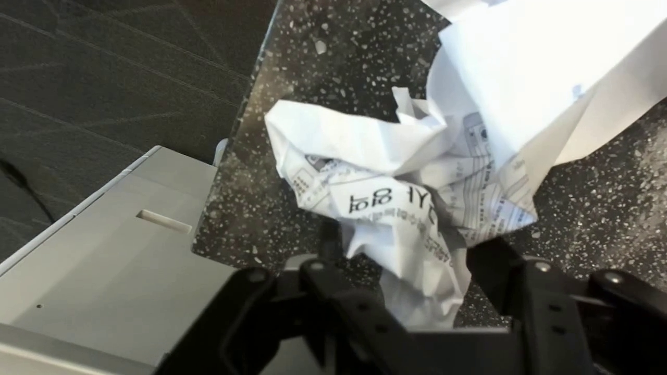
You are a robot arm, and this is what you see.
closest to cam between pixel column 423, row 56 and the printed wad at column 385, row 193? printed wad at column 385, row 193
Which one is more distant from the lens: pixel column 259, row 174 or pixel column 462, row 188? pixel column 259, row 174
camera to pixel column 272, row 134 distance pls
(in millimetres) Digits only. 161
